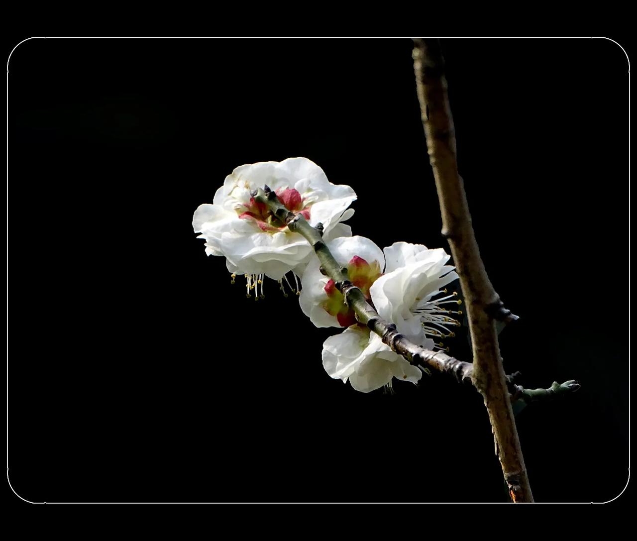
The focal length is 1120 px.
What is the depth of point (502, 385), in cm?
17.4
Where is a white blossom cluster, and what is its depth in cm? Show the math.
Location: (364, 261)
Edge pixels: (223, 186), (439, 347)
Span in the image = sqrt((439 - 223)**2 + (347 - 186)**2) = 269 px
True span ~ 4.9 cm
Depth = focal length * true span / span in the image = 1120 * 4.9 / 269 = 20.4 cm
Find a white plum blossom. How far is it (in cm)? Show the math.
Location: (261, 227)
Edge pixels: (205, 244), (350, 188)
Span in the image = sqrt((350 - 205)**2 + (244 - 188)**2) = 155 px
True span ~ 2.9 cm
Depth = focal length * true span / span in the image = 1120 * 2.9 / 155 = 21.0 cm
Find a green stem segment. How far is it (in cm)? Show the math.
Location: (359, 297)
Edge pixels: (256, 190), (470, 379)
Span in the image = sqrt((470 - 256)**2 + (379 - 190)**2) = 286 px
True span ~ 4.8 cm
Depth = focal length * true span / span in the image = 1120 * 4.8 / 286 = 18.8 cm
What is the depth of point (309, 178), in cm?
21.4
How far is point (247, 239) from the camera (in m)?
0.205
